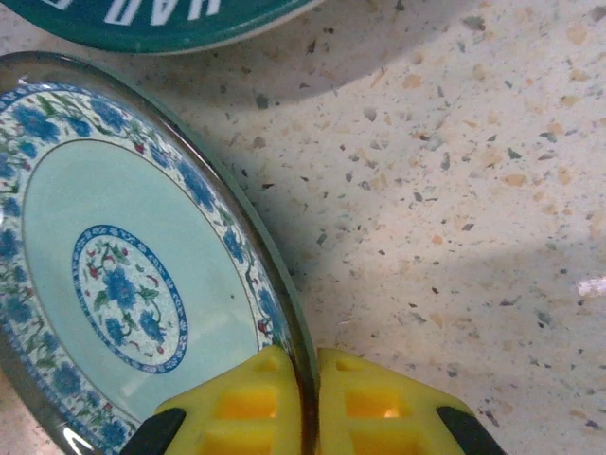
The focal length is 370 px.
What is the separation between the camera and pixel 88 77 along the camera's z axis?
83 millimetres

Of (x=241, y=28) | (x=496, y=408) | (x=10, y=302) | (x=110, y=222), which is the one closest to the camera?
(x=241, y=28)

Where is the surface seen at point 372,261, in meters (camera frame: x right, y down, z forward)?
(0.018, 0.008, 0.096)

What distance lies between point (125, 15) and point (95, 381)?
0.428 ft

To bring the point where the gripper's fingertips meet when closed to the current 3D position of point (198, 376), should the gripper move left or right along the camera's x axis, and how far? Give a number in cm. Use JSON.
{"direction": "left", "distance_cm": 3.6}

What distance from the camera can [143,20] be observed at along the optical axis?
8.2 cm

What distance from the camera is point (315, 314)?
0.106 metres

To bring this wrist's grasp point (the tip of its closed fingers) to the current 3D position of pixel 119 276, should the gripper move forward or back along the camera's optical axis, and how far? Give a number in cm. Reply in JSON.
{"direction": "forward", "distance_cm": 3.1}

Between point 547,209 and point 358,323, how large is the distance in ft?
0.175

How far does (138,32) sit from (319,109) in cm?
4.4

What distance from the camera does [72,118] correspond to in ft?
0.324

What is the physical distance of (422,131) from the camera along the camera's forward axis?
0.083 m

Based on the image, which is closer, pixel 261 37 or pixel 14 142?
pixel 261 37

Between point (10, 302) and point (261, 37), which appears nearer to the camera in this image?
point (261, 37)

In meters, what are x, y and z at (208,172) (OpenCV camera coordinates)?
(-0.019, -0.012, 0.074)

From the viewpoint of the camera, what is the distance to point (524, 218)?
8.0cm

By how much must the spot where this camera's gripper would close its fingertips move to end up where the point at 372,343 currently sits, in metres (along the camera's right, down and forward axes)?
(0.017, -0.004, 0.009)

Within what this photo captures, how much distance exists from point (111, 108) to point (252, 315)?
0.205 feet

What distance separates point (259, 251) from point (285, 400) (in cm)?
2.8

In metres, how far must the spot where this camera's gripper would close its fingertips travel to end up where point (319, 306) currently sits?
0.018

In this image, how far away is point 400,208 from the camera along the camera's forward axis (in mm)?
89

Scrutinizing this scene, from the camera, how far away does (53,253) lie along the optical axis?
13.3 cm

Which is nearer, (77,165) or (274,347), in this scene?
(274,347)

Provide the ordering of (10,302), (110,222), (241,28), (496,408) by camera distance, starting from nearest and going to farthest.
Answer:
1. (241,28)
2. (496,408)
3. (110,222)
4. (10,302)

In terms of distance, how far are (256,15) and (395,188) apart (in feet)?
0.156

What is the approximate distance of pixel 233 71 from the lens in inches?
3.75

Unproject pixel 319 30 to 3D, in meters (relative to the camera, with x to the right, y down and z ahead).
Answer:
(0.004, -0.046, 0.085)
